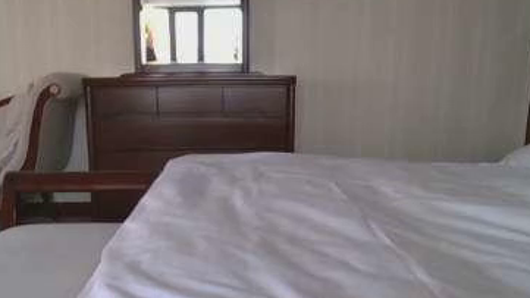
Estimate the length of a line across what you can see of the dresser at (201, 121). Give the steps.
Actual size ≈ 113.5 cm
Edges: (88, 124), (293, 120)
Size in the image = sqrt((293 - 88)^2 + (124 - 120)^2) = 205 px
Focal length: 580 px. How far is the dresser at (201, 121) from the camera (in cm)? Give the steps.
Distance = focal length * actual size / size in the image = 580 * 113.5 / 205 = 321.1 cm
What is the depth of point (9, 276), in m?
1.25
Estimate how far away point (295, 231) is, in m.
0.94
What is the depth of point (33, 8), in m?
3.49
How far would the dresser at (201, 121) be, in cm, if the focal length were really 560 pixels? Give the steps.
Distance = focal length * actual size / size in the image = 560 * 113.5 / 205 = 310.0 cm
